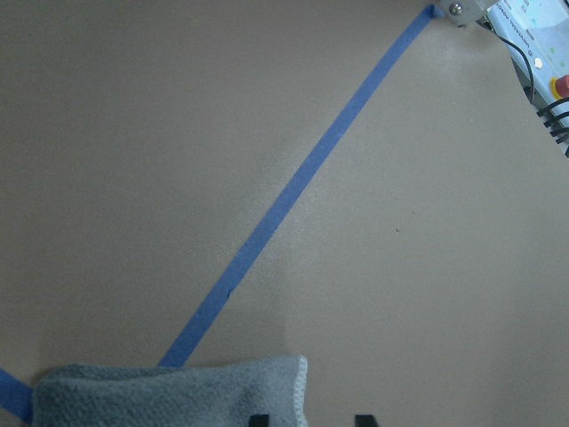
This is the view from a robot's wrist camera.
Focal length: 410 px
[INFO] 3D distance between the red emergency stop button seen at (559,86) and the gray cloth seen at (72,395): 621 millimeters
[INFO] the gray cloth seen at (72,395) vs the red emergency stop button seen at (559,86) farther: the red emergency stop button
